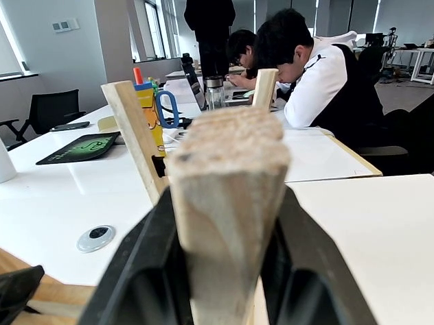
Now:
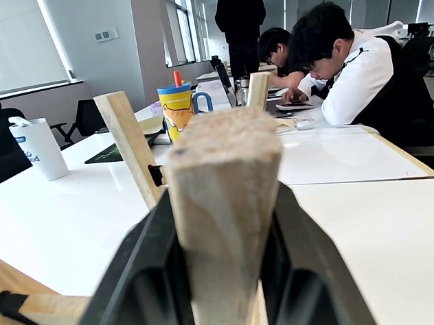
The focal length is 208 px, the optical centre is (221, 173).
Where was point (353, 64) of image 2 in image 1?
[312, 70]
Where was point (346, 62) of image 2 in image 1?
[306, 68]
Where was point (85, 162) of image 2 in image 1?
[36, 163]
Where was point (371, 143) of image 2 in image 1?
[326, 144]
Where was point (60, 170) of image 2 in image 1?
[7, 172]
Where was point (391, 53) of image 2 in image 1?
[345, 61]
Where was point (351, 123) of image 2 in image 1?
[310, 125]
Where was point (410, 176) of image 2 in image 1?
[357, 175]
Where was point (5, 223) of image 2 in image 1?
out of view
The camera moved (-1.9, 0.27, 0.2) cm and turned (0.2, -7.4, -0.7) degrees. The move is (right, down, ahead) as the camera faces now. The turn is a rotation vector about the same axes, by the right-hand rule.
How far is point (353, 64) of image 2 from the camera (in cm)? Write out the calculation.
Match in image 1: (312, 70)
Lens distortion: small
Without the rotation = (312, 70) rotated by (-0.2, 7.4, 0.7) degrees = (347, 65)
Shift in x = 347 - 353 = -6 px, too small to triangulate
Depth by eye ≈ 68.9 cm
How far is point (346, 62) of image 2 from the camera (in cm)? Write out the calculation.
Match in image 1: (306, 68)
Lens distortion: small
Without the rotation = (306, 68) rotated by (-0.2, 7.4, 0.7) degrees = (340, 63)
Shift in x = 340 - 346 = -6 px, too small to triangulate
Depth by eye ≈ 73.2 cm
